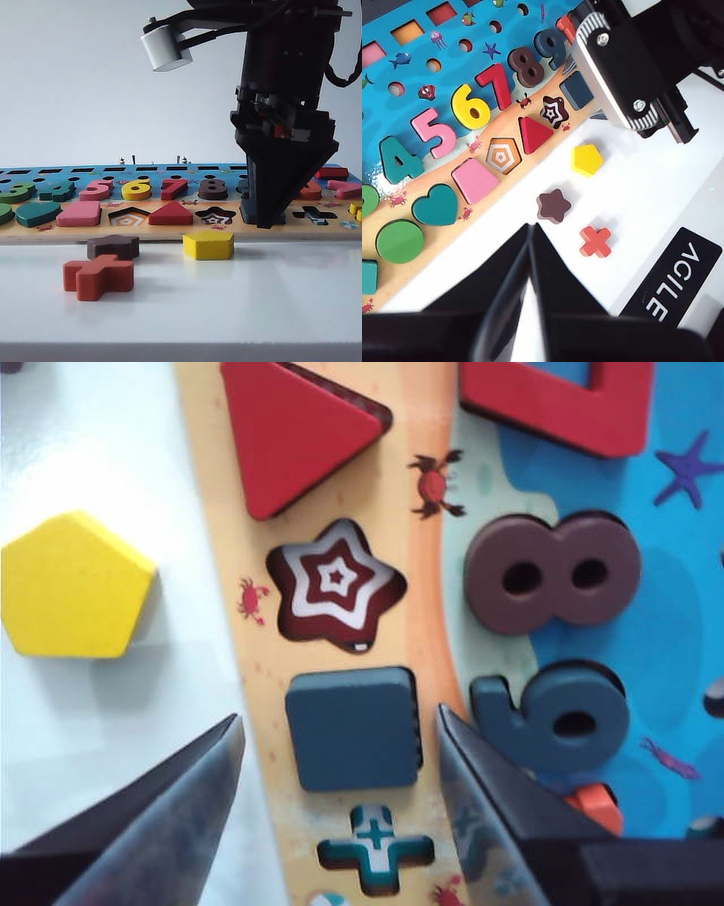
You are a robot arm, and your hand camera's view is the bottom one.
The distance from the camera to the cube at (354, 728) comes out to 13 cm.
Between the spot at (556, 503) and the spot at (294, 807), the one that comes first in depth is the spot at (556, 503).
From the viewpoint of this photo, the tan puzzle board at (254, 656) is 14 cm away.
